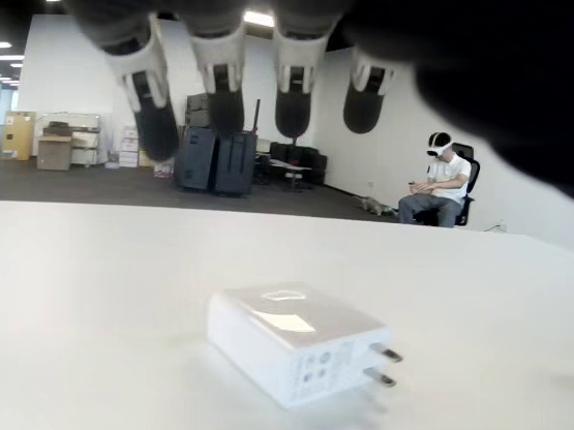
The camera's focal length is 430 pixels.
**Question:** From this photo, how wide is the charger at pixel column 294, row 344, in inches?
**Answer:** about 3.0 in

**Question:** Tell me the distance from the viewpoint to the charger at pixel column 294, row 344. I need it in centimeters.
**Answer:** about 16.0 cm

